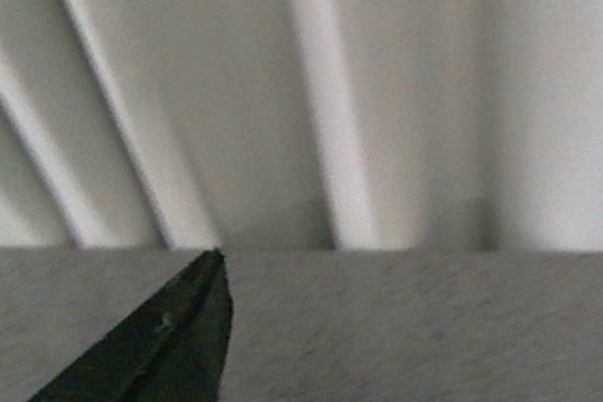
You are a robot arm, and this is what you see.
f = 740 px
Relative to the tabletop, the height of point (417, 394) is 0 millimetres.
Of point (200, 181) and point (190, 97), point (200, 181) is lower.
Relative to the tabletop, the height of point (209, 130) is 88 millimetres.
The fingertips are 289 millimetres off the tabletop.
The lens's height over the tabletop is 370 millimetres.
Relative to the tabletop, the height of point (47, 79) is 149 millimetres.
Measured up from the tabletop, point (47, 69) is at 154 millimetres.
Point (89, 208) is 46 millimetres above the tabletop.
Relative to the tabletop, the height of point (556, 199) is 32 millimetres.
